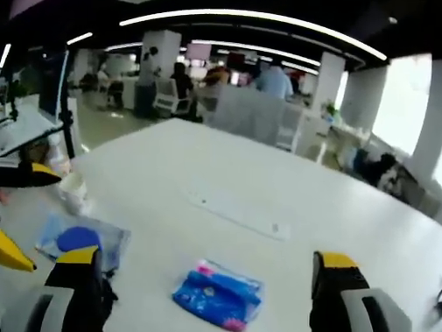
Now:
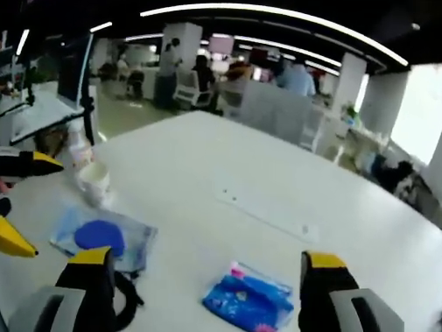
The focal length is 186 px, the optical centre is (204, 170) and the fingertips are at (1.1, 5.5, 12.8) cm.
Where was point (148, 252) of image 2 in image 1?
[122, 253]
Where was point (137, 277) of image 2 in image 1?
[113, 276]
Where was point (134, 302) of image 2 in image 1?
[110, 299]
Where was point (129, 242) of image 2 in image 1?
[105, 245]
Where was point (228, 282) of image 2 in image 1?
[194, 278]
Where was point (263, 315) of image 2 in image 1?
[232, 310]
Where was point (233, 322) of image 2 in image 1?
[202, 317]
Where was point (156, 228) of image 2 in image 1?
[128, 231]
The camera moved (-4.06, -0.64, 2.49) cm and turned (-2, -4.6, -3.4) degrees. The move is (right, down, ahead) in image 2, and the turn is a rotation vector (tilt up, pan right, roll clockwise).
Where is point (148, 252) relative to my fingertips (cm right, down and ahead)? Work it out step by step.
Same point in image 1: (122, 253)
Lens distortion: too large to triangulate
Depth by eye ≈ 28.0 cm
Right of the camera ≈ -9.3 cm
Down from the camera ≈ 13.8 cm
From the fingertips = (right, down, depth) − fingertips = (-9.3, 13.8, 28.0) − (1.1, 5.5, 12.8) = (-10.4, 8.3, 15.2) cm
Between the fingers? no
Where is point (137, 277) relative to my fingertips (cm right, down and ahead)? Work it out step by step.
Same point in image 1: (113, 276)
Lens distortion: too large to triangulate
Depth by eye ≈ 24.6 cm
Right of the camera ≈ -10.6 cm
Down from the camera ≈ 17.0 cm
From the fingertips = (right, down, depth) − fingertips = (-10.6, 17.0, 24.6) − (1.1, 5.5, 12.8) = (-11.7, 11.5, 11.8) cm
Between the fingers? no
